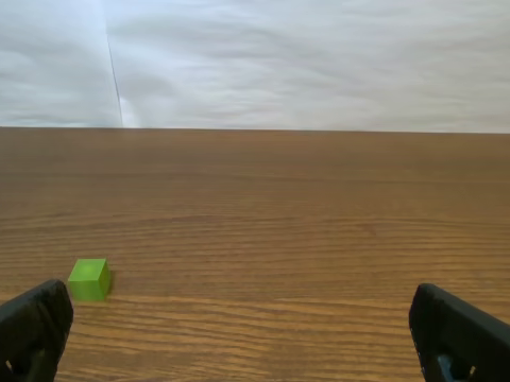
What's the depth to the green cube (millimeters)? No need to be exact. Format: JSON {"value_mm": 294}
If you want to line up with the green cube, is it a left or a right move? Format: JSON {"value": "left"}
